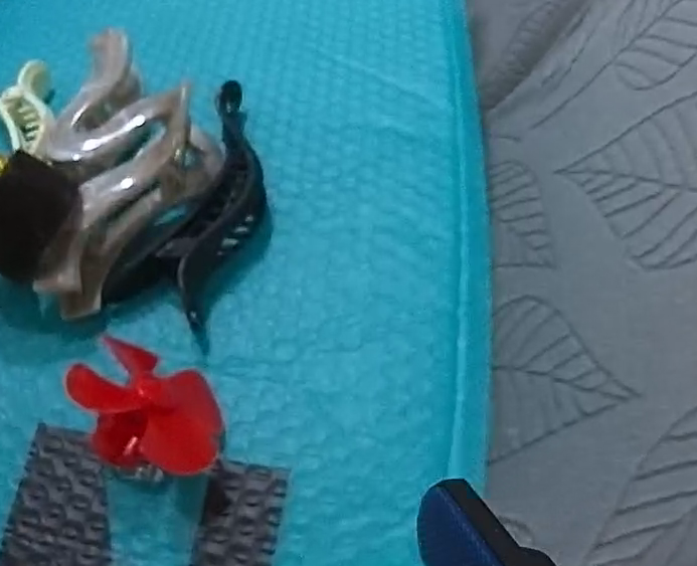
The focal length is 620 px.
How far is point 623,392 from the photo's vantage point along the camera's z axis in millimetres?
271

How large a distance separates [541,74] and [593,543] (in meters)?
0.293

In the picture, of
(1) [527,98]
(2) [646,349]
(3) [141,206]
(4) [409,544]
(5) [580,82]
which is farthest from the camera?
(1) [527,98]

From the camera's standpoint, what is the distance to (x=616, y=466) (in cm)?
25.8

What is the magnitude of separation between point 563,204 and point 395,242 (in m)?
0.167

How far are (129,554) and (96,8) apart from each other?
273 millimetres

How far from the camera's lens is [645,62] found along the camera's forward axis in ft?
1.007

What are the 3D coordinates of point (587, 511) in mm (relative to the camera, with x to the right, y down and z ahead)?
(118, 101, 262)

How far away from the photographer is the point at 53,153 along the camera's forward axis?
19.5cm

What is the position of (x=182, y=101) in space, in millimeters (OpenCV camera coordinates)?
(-52, -61, 193)

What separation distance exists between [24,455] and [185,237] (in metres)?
0.091

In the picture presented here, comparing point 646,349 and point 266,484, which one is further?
point 646,349

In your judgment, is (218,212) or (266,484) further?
(218,212)

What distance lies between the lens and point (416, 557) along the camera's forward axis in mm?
172

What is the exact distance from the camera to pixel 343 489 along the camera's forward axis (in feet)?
0.597

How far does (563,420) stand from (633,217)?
10.7cm

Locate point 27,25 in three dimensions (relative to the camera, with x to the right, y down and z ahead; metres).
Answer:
(-0.165, -0.144, 0.283)

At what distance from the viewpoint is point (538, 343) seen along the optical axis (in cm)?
33.2

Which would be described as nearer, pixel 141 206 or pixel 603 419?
pixel 141 206

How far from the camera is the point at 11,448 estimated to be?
0.578 feet

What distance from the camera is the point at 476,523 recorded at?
0.100 m

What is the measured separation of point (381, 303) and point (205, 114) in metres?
0.114

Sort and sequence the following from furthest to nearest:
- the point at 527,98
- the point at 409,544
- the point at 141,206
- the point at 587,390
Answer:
1. the point at 527,98
2. the point at 587,390
3. the point at 141,206
4. the point at 409,544
